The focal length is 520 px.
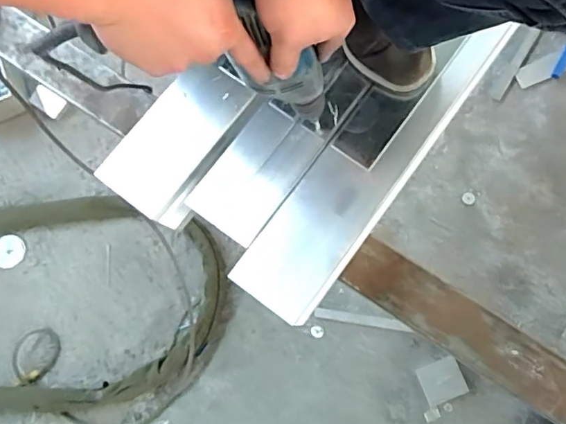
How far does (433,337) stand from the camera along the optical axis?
0.689 m

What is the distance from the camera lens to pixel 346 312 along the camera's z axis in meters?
1.155

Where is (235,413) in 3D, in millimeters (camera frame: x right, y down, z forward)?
(-98, 438, 1167)

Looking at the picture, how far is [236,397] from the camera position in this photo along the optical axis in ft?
3.844

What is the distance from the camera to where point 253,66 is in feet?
1.438

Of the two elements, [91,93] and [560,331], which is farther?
[560,331]

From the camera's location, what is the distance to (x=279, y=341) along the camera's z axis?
1.166 m

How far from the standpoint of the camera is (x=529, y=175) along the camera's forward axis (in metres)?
1.150

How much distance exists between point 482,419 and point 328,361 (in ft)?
1.151

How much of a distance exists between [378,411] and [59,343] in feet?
2.370

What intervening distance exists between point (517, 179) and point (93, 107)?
894mm

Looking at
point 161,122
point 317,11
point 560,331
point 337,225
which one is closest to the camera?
point 317,11

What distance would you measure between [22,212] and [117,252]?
0.258 meters

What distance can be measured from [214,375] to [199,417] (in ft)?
0.297

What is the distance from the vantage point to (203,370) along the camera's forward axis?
1190 mm

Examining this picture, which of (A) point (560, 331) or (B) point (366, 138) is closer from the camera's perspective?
(B) point (366, 138)

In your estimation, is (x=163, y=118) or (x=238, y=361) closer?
(x=163, y=118)

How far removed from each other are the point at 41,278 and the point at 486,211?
103.1 centimetres

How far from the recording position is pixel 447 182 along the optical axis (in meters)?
1.171

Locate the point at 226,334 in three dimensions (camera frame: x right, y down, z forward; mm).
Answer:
(-119, 274, 1194)

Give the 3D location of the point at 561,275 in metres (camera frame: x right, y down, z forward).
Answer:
(0.630, 0.144, 1.103)

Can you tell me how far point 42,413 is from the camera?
47.89 inches

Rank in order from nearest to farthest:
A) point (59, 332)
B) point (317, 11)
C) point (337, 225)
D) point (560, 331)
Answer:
point (317, 11), point (337, 225), point (560, 331), point (59, 332)
